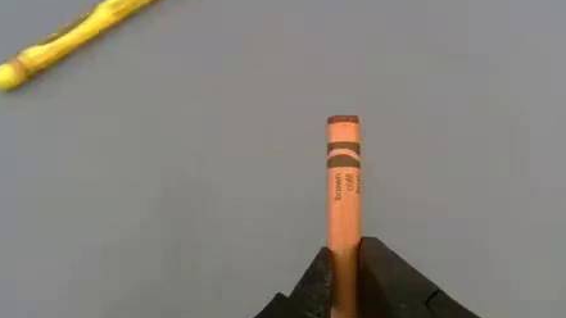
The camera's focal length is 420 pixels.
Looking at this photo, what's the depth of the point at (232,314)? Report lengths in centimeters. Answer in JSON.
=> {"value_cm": 14.7}
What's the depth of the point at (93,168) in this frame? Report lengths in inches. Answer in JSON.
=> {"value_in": 6.3}
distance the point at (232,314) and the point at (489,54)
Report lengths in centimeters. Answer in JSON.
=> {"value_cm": 14.7}
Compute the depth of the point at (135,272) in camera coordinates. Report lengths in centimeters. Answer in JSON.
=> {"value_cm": 15.0}
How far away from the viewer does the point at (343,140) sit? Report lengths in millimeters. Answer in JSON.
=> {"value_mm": 108}
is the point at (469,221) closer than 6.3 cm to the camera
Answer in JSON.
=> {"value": false}
